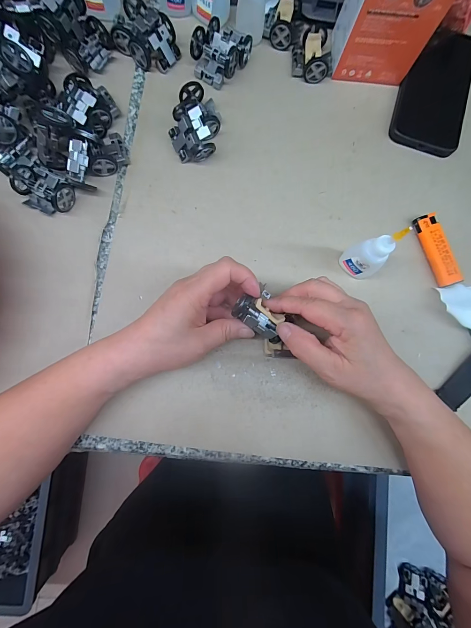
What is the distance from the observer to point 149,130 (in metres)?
0.309

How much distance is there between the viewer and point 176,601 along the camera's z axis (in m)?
0.305

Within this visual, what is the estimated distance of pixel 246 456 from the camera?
10.49 inches

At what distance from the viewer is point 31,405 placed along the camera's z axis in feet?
0.693

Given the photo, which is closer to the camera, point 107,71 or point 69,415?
point 69,415

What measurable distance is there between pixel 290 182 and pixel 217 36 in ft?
0.589

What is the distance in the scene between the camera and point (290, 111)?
32.6 cm

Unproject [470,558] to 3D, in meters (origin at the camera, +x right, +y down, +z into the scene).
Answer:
(0.199, 0.207, 0.239)

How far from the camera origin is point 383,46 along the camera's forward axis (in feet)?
0.983

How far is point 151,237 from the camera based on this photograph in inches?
11.39

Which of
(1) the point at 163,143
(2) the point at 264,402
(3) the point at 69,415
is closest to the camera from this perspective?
(3) the point at 69,415

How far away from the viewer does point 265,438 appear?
269 millimetres

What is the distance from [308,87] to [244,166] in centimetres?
13.1

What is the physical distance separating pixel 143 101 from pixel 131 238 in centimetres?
16.2

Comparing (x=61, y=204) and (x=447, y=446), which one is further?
(x=61, y=204)

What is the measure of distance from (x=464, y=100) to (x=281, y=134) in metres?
0.227

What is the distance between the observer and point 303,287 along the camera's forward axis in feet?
0.800

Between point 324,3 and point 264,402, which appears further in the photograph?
point 324,3

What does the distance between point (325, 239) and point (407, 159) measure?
147 mm

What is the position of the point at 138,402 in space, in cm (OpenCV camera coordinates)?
(-9.0, 8.3, 26.3)

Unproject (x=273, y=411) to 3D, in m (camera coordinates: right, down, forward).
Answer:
(0.037, 0.094, 0.273)

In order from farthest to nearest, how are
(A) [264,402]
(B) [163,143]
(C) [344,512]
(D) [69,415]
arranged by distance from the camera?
1. (C) [344,512]
2. (B) [163,143]
3. (A) [264,402]
4. (D) [69,415]

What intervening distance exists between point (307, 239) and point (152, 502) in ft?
1.275
